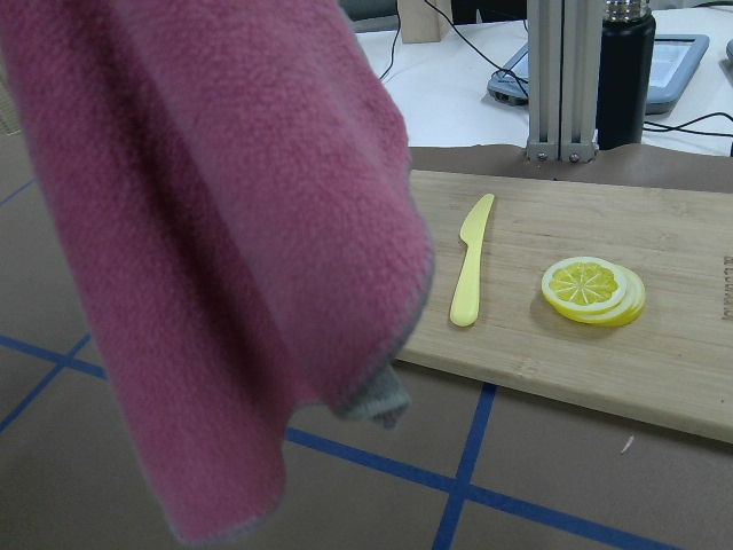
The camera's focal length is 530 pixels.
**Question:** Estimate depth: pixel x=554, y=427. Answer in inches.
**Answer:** Approximately 14 inches

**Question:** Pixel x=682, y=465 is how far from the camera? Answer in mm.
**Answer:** Approximately 319 millimetres

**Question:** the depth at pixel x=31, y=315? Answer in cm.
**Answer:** Approximately 58 centimetres

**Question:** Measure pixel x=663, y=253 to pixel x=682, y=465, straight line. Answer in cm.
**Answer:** Approximately 18 centimetres

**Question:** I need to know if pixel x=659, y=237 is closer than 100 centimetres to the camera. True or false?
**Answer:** True

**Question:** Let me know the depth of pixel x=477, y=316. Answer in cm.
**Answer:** Approximately 41 centimetres

